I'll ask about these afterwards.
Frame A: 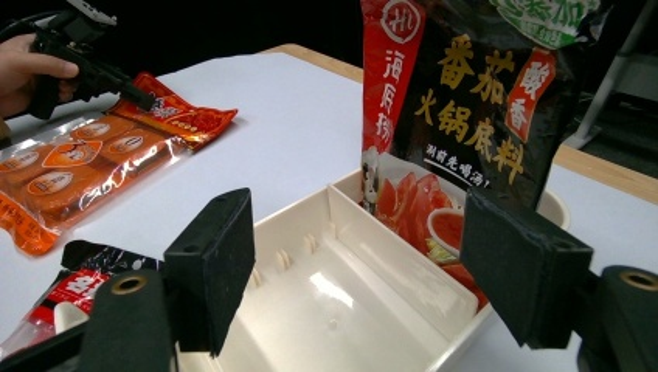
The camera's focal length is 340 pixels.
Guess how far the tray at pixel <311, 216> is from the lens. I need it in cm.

Close to 25.7 centimeters.

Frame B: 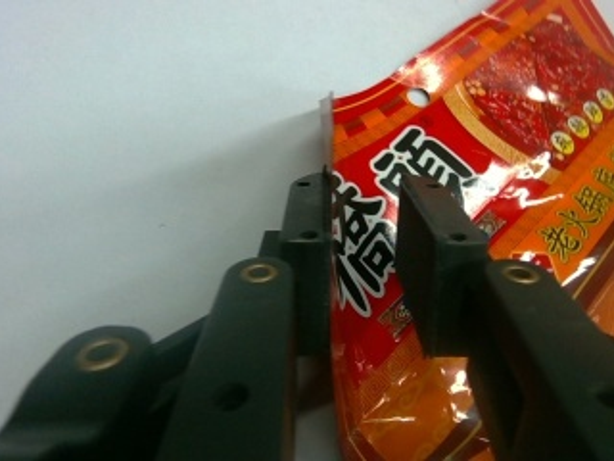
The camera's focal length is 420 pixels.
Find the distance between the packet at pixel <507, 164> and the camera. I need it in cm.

Roughly 12.3 centimeters.

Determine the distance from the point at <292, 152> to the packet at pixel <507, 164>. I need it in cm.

About 6.6 centimeters.

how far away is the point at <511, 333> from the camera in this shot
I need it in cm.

Approximately 5.9 centimeters.

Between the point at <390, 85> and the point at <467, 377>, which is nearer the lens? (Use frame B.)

The point at <467, 377>, it seems.

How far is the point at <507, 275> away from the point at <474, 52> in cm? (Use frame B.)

I get 10.4 centimeters.

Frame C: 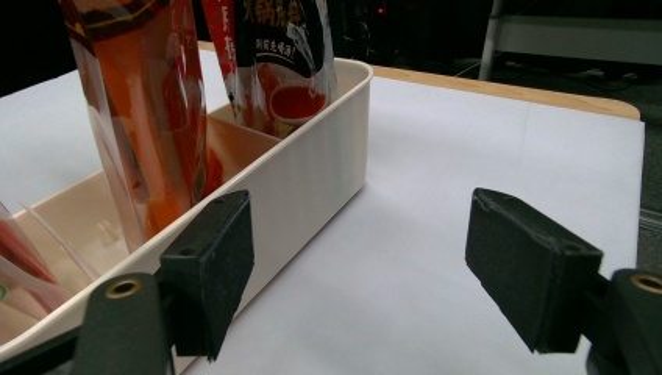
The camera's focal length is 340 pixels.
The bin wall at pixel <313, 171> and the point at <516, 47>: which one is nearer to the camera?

The bin wall at pixel <313, 171> is in front.

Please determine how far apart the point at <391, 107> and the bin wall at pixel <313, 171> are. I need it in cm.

Straight line: 20.2 centimeters.

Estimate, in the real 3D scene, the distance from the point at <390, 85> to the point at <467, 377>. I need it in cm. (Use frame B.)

approx 9.2 centimeters

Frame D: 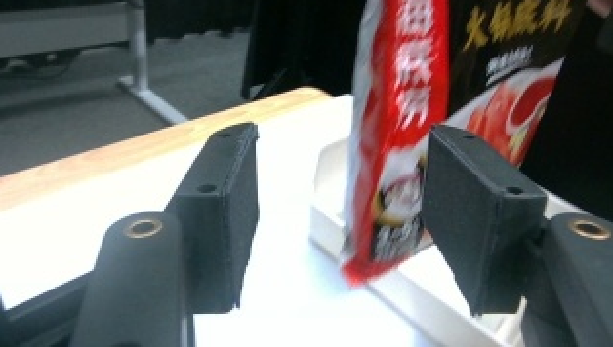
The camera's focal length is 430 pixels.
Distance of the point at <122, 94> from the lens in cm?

About 186.7 centimeters from the camera.

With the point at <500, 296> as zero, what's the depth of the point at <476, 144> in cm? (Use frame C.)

It's 21.5 centimeters farther away.

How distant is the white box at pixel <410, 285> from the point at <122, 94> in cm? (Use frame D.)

Just about 183.7 centimeters.

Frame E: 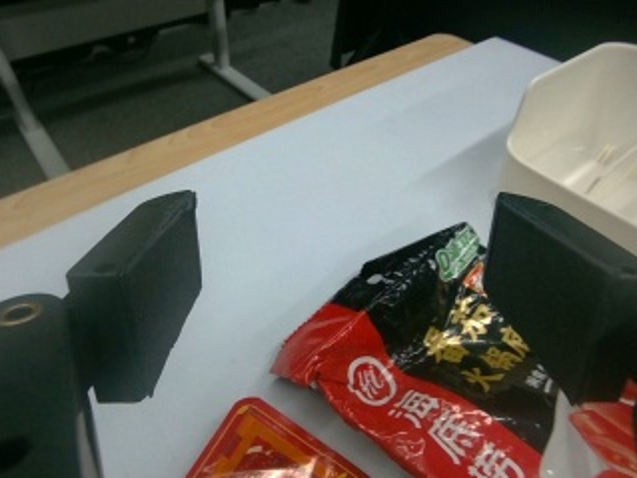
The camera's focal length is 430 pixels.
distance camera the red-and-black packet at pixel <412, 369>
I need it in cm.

22.3 centimeters or so.

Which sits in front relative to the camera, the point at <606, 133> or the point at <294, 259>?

Should be the point at <294, 259>.

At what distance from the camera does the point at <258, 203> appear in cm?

The depth is 32.1 centimeters.

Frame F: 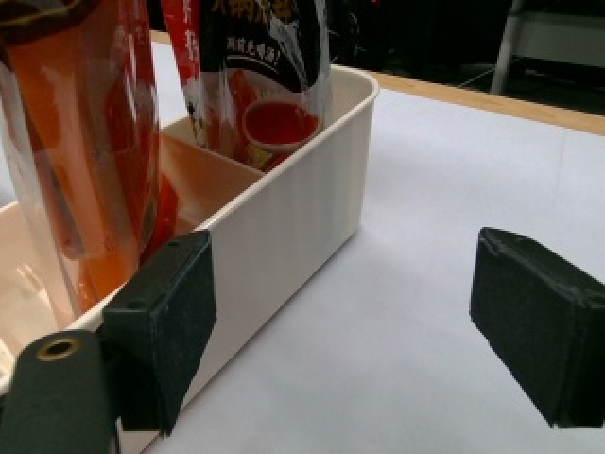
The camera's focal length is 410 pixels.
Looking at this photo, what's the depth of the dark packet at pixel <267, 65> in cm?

It's roughly 18.4 centimeters from the lens.

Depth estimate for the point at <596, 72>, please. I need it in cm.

The camera is 170.1 centimeters from the point at <596, 72>.

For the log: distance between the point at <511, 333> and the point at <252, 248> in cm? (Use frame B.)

They're about 6.1 centimeters apart.

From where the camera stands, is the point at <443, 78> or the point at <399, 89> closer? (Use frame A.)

Should be the point at <443, 78>.

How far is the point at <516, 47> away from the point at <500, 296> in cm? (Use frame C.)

Roughly 172.0 centimeters.

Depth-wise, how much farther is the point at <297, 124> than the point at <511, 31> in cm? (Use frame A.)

That's about 30.7 centimeters.

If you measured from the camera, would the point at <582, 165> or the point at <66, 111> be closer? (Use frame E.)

That would be the point at <582, 165>.

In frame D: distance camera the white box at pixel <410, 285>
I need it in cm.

The depth is 31.4 centimeters.

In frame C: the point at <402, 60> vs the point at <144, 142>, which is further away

Looks like the point at <402, 60>.

